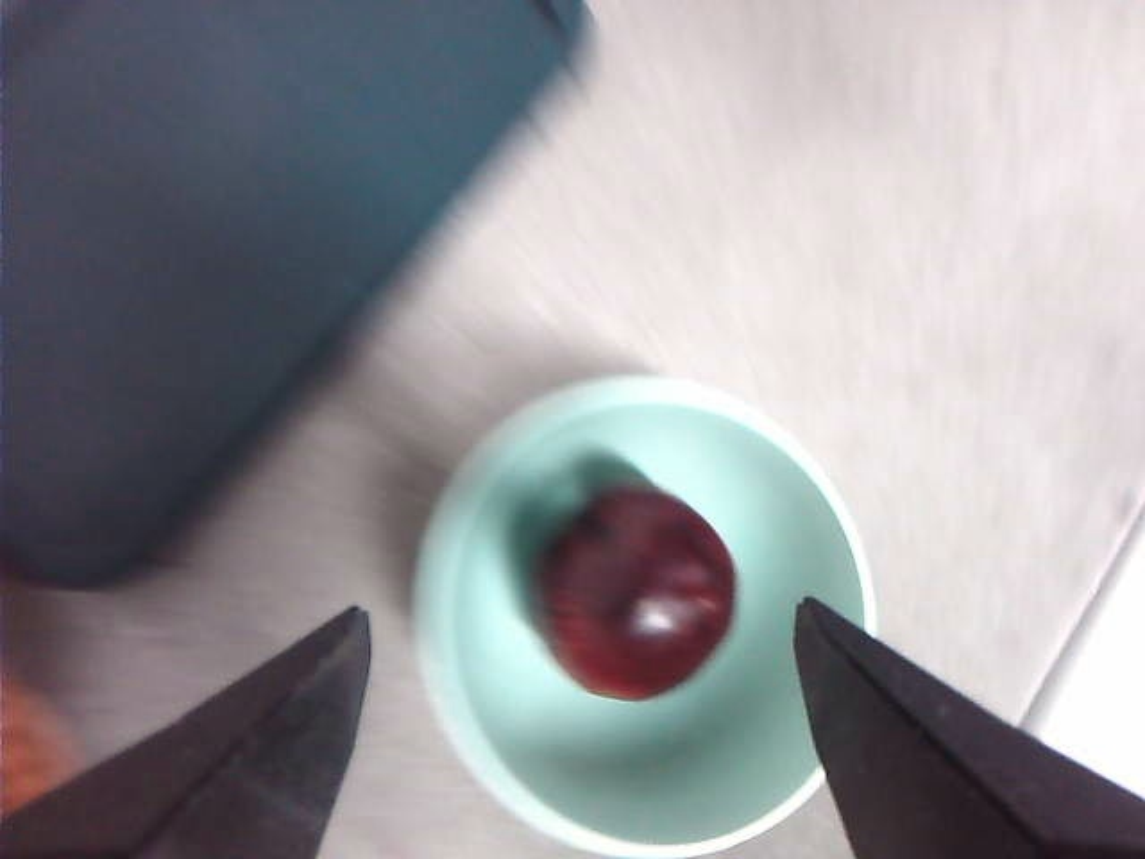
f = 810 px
The estimated width of the plum at (637, 573) is 54 millimetres.
The real-world distance between the plum at (637, 573) and the bowl at (689, 770) is approximately 69 millimetres.
The camera depth at the plum at (637, 573) is 210 millimetres.
The bowl at (689, 770) is at a depth of 237 millimetres.
